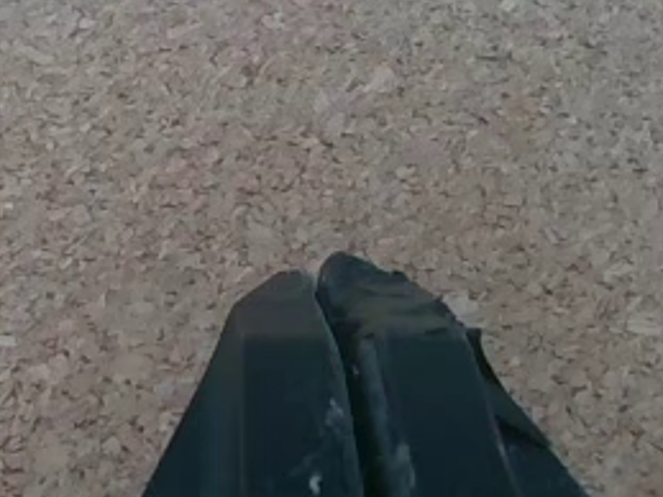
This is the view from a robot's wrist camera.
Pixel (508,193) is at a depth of 0.122m.
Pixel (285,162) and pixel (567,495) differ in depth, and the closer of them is pixel (567,495).
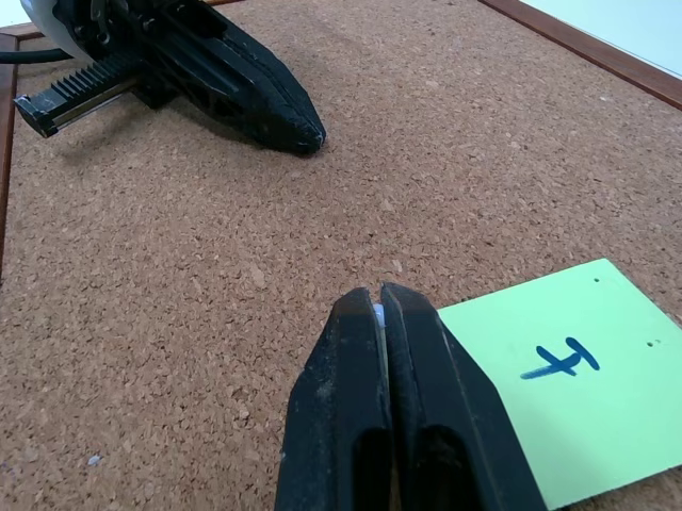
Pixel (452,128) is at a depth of 0.172m.
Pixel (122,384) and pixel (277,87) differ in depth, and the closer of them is pixel (122,384).
